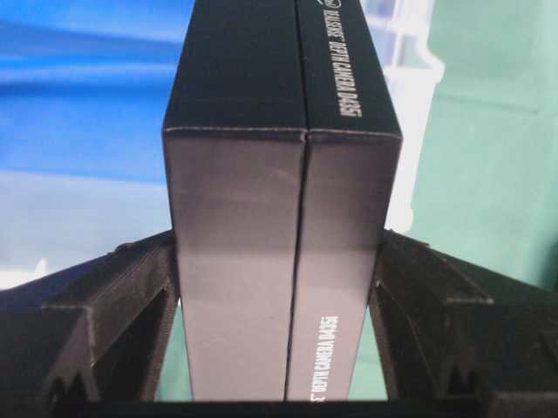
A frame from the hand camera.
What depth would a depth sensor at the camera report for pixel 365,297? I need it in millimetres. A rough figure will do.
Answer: 141
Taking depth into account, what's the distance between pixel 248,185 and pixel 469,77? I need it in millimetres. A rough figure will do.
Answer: 360
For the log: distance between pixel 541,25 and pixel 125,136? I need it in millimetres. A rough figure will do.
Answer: 312
